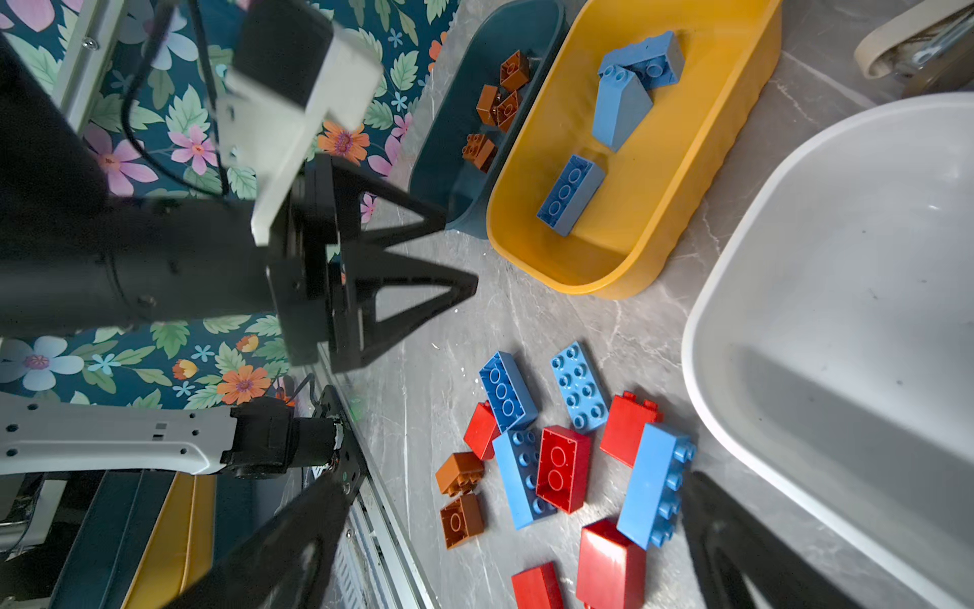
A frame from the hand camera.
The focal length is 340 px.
Question: How far must the end effector travel sideways and vertically to aim directly at the light blue lego at pixel (651, 506), in inches?
Answer: 3.4 in to the right, then 4.1 in down

Question: The yellow tub at pixel (569, 261) sits on which side of the fingers, left or right?
Answer: right

Question: How far in the gripper's pointing direction does the yellow tub at pixel (569, 261) lie beyond the fingertips, in inches?
Answer: around 9.2 in

Question: Estimate how much forward motion is left before the fingertips draw level with the light blue lego at pixel (651, 506). Measure in inches.
Answer: around 2.6 in

